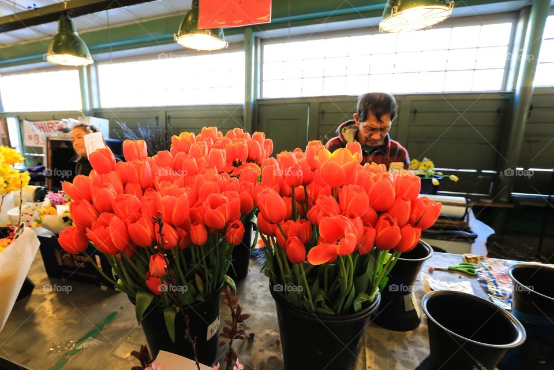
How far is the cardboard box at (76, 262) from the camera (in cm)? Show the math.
Edge pixels: (40, 254), (111, 267)
Actual size ≈ 25.8 cm
Apparent size = √((111 - 40)² + (267 - 254)²) = 72 px
Focal length ≈ 250 px
Depth = focal length × actual size / apparent size = 250 × 25.8 / 72 = 89.6 cm
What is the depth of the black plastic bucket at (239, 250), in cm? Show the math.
Edge pixels: (249, 220), (235, 282)
Actual size ≈ 21.6 cm
Apparent size = √((249 - 235)² + (282 - 220)²) = 64 px
Depth = focal length × actual size / apparent size = 250 × 21.6 / 64 = 84.4 cm
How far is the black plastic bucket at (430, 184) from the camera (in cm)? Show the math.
Edge pixels: (420, 185), (438, 185)
Actual size ≈ 17.2 cm
Apparent size = 438 - 420 = 18 px
Depth = focal length × actual size / apparent size = 250 × 17.2 / 18 = 238.9 cm
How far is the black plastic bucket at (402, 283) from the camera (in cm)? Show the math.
Edge pixels: (421, 239), (393, 331)
Actual size ≈ 25.1 cm
Apparent size = √((421 - 393)² + (331 - 239)²) = 96 px
Depth = focal length × actual size / apparent size = 250 × 25.1 / 96 = 65.4 cm
